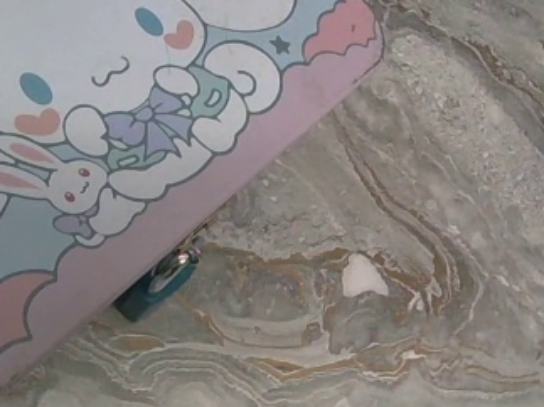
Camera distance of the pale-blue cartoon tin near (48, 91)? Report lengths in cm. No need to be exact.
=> The depth of the pale-blue cartoon tin near (48, 91) is 15 centimetres.
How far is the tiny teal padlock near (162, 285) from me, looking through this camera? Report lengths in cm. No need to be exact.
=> The range from the camera to the tiny teal padlock near (162, 285) is 20 centimetres.
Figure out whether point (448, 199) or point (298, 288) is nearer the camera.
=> Out of point (298, 288) and point (448, 199), closest to the camera is point (298, 288).
